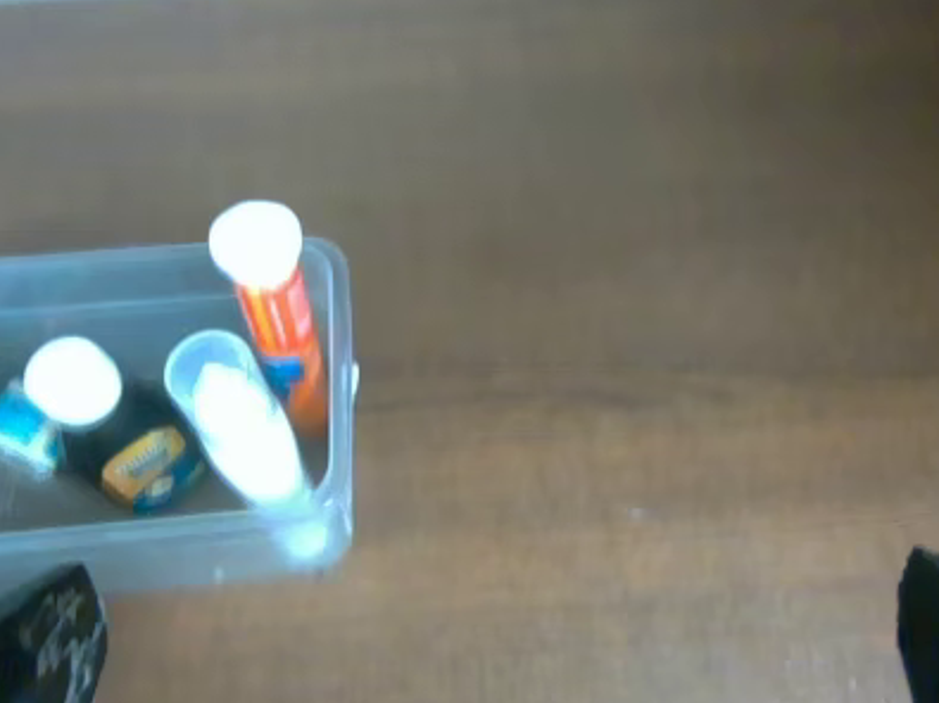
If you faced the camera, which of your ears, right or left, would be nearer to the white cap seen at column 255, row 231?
right
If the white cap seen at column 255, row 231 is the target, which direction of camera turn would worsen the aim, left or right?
right
